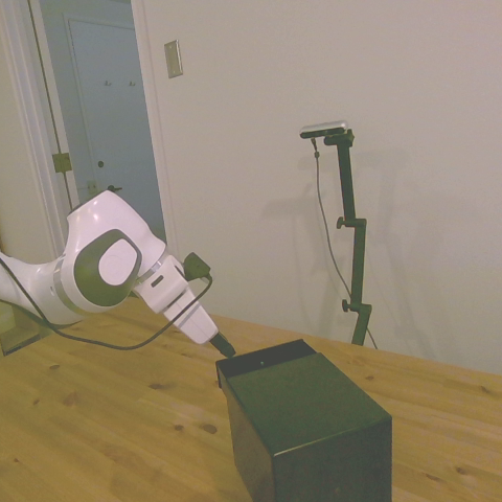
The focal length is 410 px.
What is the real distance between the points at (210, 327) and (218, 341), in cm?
9.6
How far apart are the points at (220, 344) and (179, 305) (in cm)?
13.9
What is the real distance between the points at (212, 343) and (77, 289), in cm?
25.6
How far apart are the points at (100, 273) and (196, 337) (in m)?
0.165
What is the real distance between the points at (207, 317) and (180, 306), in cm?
4.1
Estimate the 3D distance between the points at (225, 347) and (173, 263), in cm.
17.9
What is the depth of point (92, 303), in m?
0.510
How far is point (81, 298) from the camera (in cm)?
50.8
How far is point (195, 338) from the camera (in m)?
0.575
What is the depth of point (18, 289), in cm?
55.6
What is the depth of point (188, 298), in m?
0.570
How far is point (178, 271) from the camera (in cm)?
58.4
